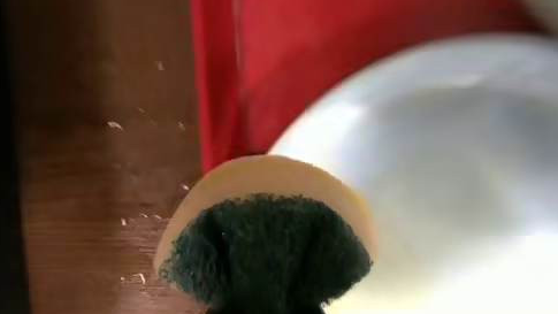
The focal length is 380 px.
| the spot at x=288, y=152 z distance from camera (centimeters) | 14.1 |
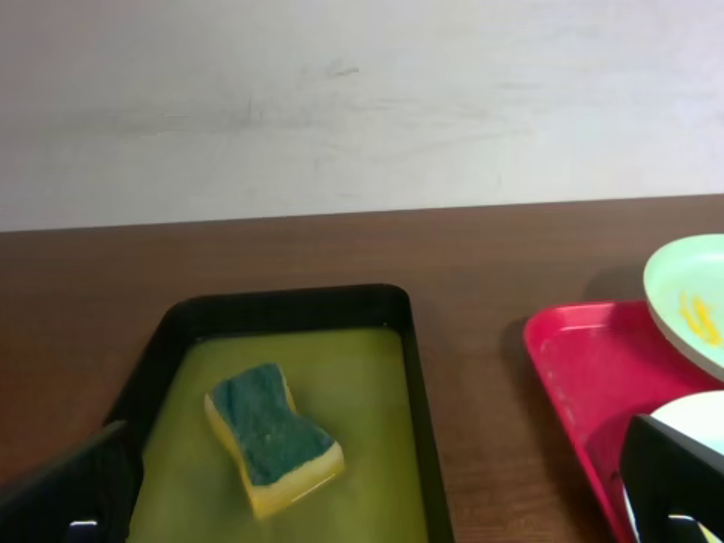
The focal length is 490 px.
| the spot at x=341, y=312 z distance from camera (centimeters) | 39.9 |
